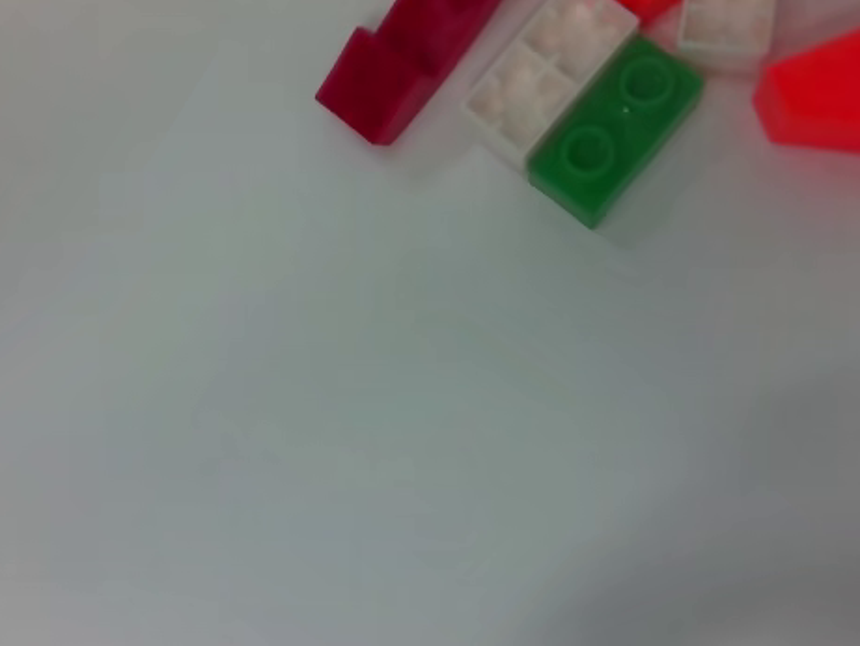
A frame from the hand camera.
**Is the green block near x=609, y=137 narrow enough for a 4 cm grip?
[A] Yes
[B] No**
[A]

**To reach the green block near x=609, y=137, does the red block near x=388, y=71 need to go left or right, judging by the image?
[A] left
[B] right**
[B]

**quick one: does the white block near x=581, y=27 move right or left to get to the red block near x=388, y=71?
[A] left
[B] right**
[A]

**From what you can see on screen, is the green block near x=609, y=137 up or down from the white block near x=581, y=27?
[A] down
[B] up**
[A]

